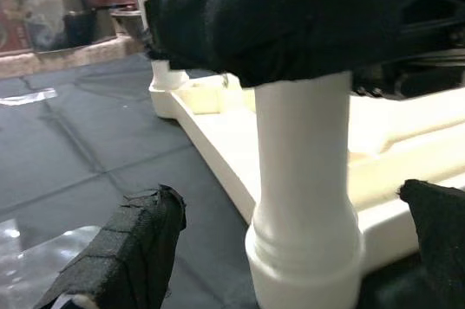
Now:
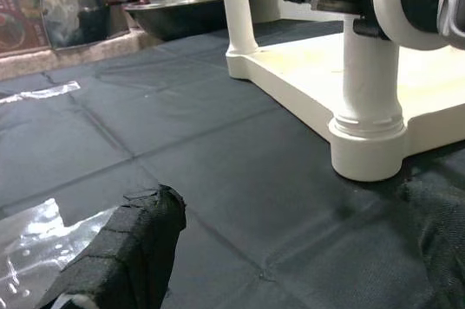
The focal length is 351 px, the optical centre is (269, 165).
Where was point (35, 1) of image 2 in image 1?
[18, 3]
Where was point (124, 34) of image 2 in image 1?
[110, 39]
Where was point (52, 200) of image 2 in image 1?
[12, 219]
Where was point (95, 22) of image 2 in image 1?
[81, 27]
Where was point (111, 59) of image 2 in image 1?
[94, 65]
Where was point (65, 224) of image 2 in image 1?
[22, 247]
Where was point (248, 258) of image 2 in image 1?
[212, 289]
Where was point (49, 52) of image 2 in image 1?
[32, 55]
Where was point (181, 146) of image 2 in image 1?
[155, 162]
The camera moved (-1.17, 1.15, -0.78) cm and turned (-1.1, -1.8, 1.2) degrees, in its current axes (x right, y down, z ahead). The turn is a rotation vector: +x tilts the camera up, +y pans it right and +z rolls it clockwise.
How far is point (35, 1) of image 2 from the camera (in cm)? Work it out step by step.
Same point in image 1: (18, 3)
Lens distortion: small
Without the rotation = (18, 3) rotated by (1.1, 1.8, -1.2) degrees = (29, 4)
Disparity in x = 29 - 35 = -6 px, too small to triangulate
Estimated depth: about 95.4 cm
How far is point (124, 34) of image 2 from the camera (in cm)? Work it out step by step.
Same point in image 1: (110, 39)
Lens distortion: small
Without the rotation = (110, 39) rotated by (1.1, 1.8, -1.2) degrees = (119, 36)
Disparity in x = 119 - 124 = -5 px, too small to triangulate
Estimated depth: about 113.5 cm
